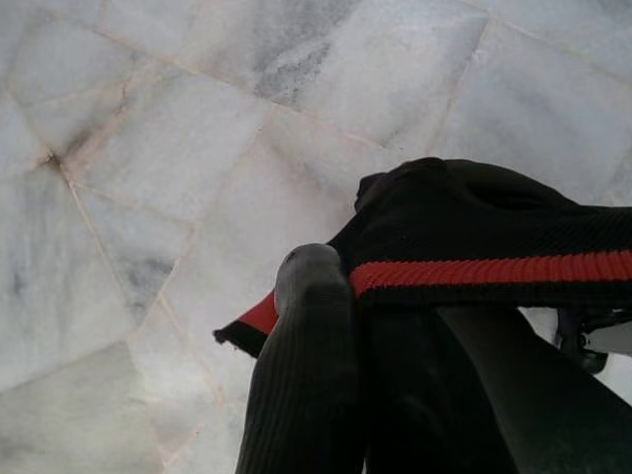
### How far is pixel (610,374) from me, looking through this camera? (Unit: cm) Tell me briefly.
Looking through the camera, pixel (610,374) is about 63.3 centimeters away.

### distance from camera to pixel (298,17)? (Unit: cm) Tell me briefly.
Measured from the camera, pixel (298,17) is 64.9 centimeters away.

### How far does pixel (235,181) lie from the point of view of this shot? (Unit: cm) Tell me briefly.
Measured from the camera, pixel (235,181) is 66.7 centimeters away.

### Can you tell how far pixel (351,98) is from the camera? (Unit: cm) Tell me briefly.
The z-distance from the camera to pixel (351,98) is 64.7 centimeters.

